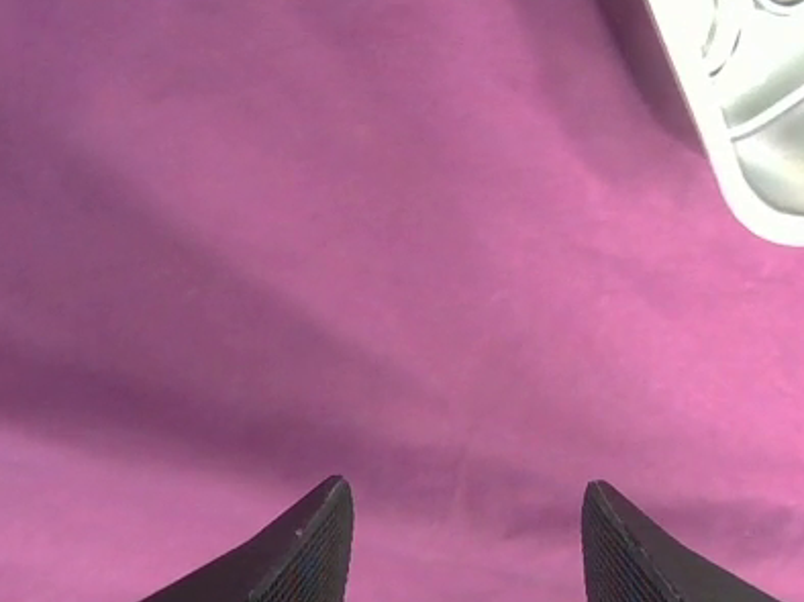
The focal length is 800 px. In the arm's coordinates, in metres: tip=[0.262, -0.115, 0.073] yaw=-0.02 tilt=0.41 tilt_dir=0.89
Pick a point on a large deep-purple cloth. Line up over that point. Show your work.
Large deep-purple cloth: pixel (317, 203)
Where the gripper would land: (402, 347)
Gap right in the image ≈ -0.018 m
Gap up in the image ≈ 0.039 m
Image right, in the arm's axes = (cos(yaw), sin(yaw)) = (cos(-0.02), sin(-0.02)) = (1.000, -0.020)
Image up, in the arm's axes = (-sin(yaw), cos(yaw)) = (0.020, 1.000)
Move = gap right × image right + gap up × image up = -0.018 × (1.000, -0.020) + 0.039 × (0.020, 1.000) = (-0.017, 0.039) m
Target = tip + move = (0.262, -0.115) + (-0.017, 0.039) = (0.245, -0.076) m
Distance to move = √((-0.017)² + 0.039²) = 0.043 m
Lined up already (within 0.02 m)? 0.043 ≥ 0.02, so no
